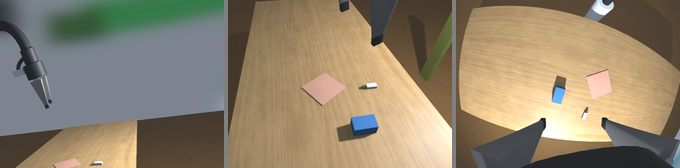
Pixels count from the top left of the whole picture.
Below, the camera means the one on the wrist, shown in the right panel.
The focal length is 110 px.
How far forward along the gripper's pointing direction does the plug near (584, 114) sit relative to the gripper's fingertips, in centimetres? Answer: about 33.1 centimetres
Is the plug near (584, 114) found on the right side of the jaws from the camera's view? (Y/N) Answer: Y
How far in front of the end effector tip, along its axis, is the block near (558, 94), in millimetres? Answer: about 275 millimetres
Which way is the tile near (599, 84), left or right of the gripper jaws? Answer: right
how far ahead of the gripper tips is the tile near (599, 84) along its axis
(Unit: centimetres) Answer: about 31.8 centimetres
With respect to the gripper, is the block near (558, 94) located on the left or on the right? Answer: left
